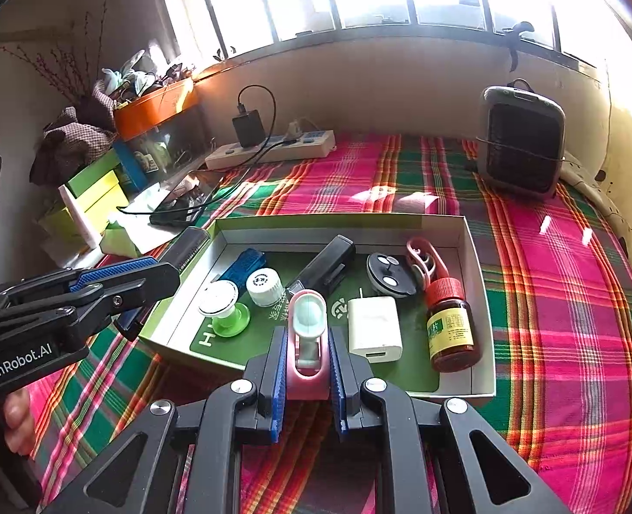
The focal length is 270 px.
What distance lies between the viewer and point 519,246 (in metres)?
0.208

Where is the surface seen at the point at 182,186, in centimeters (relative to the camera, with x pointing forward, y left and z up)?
(39.5, 22.3, 12.0)

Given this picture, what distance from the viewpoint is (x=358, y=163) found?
1.253ft

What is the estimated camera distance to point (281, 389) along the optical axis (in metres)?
0.082

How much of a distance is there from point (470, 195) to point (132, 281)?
33.9cm

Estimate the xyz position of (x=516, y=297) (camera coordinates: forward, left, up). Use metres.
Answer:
(0.171, -0.164, -0.031)

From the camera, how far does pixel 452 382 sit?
0.455 ft

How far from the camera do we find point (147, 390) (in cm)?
16.8

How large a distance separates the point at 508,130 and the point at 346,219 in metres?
0.229

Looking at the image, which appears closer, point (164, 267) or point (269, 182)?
point (164, 267)

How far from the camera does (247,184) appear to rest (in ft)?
1.314

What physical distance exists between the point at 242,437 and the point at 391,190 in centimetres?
30.5

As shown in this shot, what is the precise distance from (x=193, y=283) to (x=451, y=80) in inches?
19.93

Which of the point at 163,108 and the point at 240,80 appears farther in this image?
the point at 240,80

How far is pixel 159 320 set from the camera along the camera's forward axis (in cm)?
19.1

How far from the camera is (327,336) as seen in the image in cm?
11.1

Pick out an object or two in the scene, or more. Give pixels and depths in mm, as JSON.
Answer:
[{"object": "pink clip", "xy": [307, 341], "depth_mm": 108}, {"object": "box", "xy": [475, 280], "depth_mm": 162}]

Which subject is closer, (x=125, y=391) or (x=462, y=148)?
(x=125, y=391)
